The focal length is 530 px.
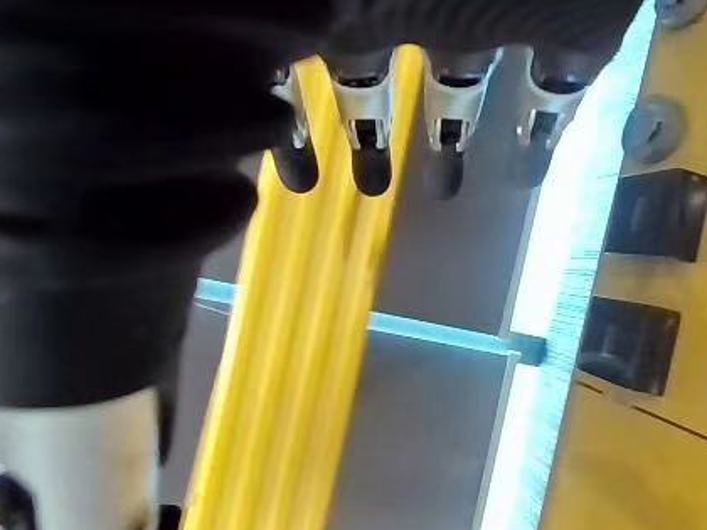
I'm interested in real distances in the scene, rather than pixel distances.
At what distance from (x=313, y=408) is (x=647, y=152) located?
1.757 ft

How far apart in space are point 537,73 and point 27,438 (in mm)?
109

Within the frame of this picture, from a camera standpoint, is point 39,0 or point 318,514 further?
point 318,514

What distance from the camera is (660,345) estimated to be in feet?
1.77

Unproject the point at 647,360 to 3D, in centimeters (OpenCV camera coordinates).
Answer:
(31.3, 10.2, 54.9)

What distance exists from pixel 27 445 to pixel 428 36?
8.4cm

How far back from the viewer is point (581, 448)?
64.1cm

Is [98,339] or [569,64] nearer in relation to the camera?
[98,339]

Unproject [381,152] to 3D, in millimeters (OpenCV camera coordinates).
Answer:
(9, -35, 167)

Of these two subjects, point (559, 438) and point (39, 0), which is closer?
point (39, 0)

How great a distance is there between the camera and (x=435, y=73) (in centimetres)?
14.5

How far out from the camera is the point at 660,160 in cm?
57.4

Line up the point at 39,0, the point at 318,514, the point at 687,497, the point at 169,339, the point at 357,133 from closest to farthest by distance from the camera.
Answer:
1. the point at 39,0
2. the point at 169,339
3. the point at 357,133
4. the point at 318,514
5. the point at 687,497

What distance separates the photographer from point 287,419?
23.1 cm

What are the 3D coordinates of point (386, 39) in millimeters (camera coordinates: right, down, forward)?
(6, -39, 92)

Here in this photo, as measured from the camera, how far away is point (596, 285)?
2.128ft

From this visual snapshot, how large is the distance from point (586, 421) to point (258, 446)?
53.5cm

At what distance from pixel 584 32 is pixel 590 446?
2.099 feet

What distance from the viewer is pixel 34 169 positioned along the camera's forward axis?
5.5 centimetres

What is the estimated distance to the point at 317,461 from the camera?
0.773 ft

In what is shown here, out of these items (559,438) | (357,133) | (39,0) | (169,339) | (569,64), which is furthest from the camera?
(559,438)

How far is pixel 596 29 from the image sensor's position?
3.60 inches
